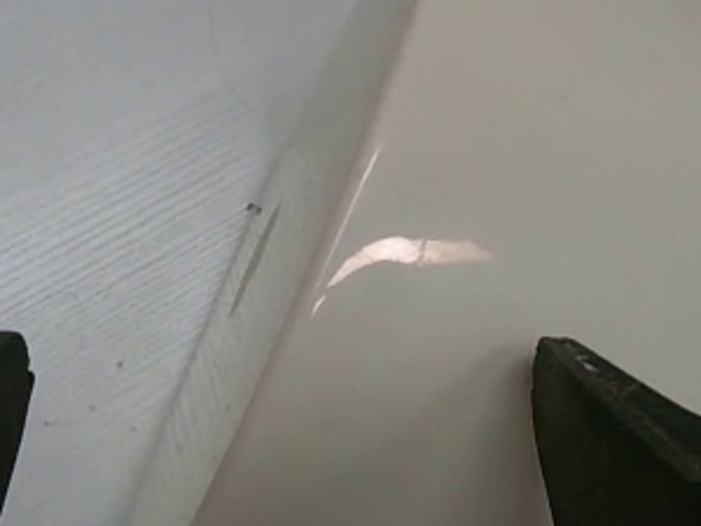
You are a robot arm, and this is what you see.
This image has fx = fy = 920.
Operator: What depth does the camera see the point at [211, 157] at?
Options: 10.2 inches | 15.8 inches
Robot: 15.8 inches
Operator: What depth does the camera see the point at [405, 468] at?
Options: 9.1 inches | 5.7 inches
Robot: 5.7 inches
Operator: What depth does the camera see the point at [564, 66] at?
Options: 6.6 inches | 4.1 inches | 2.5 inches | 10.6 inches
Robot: 6.6 inches
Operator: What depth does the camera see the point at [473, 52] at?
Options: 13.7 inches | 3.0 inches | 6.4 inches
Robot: 6.4 inches
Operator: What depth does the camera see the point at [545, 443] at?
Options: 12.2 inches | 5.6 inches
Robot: 5.6 inches
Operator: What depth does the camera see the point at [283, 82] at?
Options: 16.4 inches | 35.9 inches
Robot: 16.4 inches
